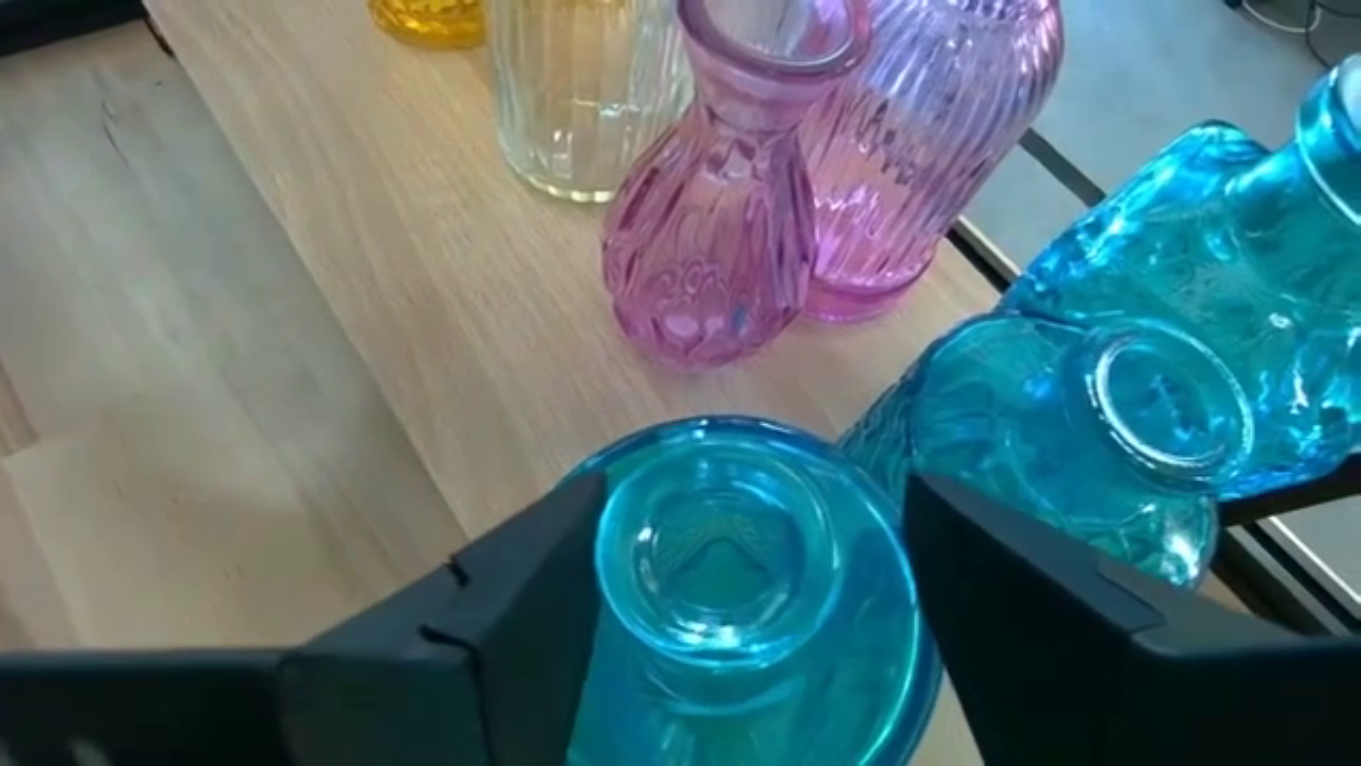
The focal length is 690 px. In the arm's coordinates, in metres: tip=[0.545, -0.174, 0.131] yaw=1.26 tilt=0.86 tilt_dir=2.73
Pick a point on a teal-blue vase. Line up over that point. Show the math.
Teal-blue vase: pixel (732, 575)
Going straight down, the gripper lands at: (757, 506)
Gap right in the image ≈ -0.003 m
Gap up in the image ≈ -0.010 m
Image right, in the arm's axes = (cos(yaw), sin(yaw)) = (cos(1.26), sin(1.26)) = (0.306, 0.952)
Image up, in the arm's axes = (-sin(yaw), cos(yaw)) = (-0.952, 0.306)
Move = gap right × image right + gap up × image up = -0.003 × (0.306, 0.952) + (-0.010) × (-0.952, 0.306) = (0.009, -0.006) m
Target = tip + move = (0.545, -0.174) + (0.009, -0.006) = (0.554, -0.180) m
Length of the move = √(0.009² + (-0.006)²) = 0.011 m
Lined up before the move (within 0.02 m)? 0.011 < 0.02, so yes
